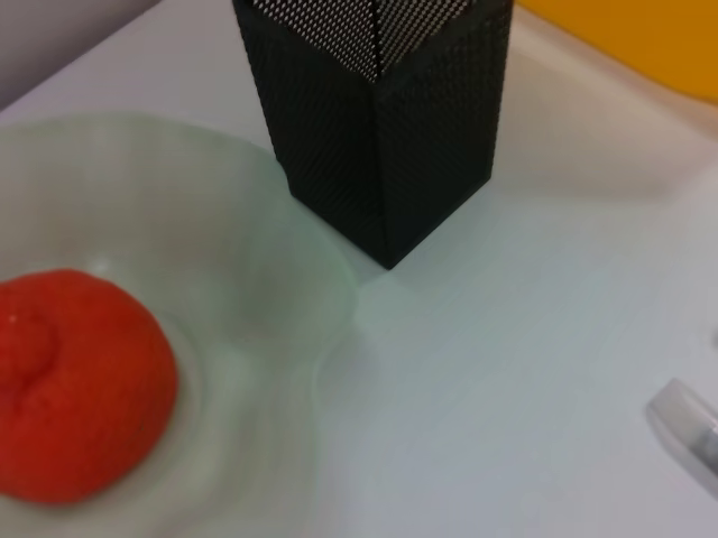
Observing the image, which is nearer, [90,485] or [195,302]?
[90,485]

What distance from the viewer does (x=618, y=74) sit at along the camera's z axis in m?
0.36

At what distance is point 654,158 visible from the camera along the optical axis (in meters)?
0.33

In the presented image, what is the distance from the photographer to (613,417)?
268 mm

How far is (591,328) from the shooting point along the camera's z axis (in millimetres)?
289

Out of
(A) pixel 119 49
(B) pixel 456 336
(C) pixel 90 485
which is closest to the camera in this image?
(C) pixel 90 485

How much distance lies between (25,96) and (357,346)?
0.826ft

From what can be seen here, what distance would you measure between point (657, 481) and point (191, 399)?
0.18 m

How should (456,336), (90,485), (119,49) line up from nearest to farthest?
1. (90,485)
2. (456,336)
3. (119,49)

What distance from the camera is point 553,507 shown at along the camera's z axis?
253mm

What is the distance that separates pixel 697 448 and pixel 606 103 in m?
0.18

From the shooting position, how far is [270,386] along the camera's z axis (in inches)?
11.05

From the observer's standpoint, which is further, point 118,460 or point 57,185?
point 57,185

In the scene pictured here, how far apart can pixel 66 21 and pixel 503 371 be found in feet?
1.02

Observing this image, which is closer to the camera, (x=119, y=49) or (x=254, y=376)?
(x=254, y=376)

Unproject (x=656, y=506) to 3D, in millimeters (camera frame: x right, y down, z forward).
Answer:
(111, 85, 250)

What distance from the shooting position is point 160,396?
270 millimetres

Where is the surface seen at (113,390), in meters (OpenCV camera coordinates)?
(-0.086, 0.043, 0.250)

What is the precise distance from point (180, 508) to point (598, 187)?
0.770 ft

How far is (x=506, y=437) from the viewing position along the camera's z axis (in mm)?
268

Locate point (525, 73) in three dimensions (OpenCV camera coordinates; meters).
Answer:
(0.094, -0.108, 0.371)

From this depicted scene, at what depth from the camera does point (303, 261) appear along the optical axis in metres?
0.27

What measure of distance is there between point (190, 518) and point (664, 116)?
0.29 meters
